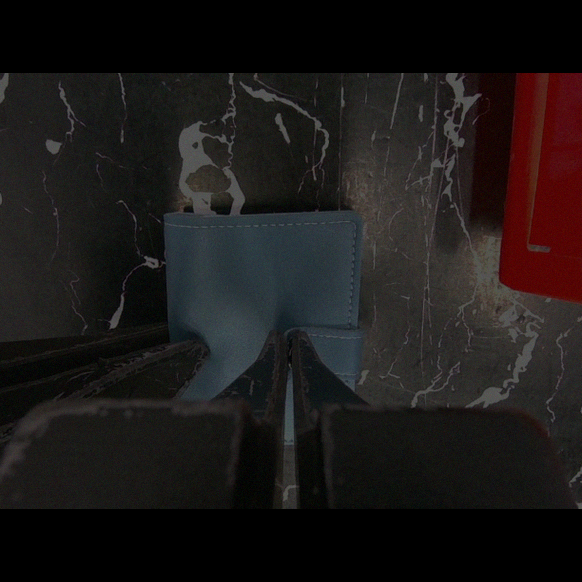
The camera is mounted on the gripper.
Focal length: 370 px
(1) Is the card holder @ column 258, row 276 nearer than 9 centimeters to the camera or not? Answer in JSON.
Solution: {"estimate": false}
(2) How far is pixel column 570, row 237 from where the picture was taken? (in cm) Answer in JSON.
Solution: {"estimate_cm": 11.1}
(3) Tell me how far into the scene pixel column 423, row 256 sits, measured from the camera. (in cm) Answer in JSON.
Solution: {"estimate_cm": 15.5}
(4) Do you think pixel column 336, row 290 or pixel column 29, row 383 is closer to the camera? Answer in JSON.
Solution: {"estimate": "pixel column 29, row 383"}
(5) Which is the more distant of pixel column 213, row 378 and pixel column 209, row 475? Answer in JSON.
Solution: {"estimate": "pixel column 213, row 378"}
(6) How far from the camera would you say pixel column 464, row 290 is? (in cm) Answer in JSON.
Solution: {"estimate_cm": 15.9}
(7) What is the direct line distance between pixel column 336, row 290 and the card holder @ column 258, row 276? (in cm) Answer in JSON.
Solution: {"estimate_cm": 3.1}
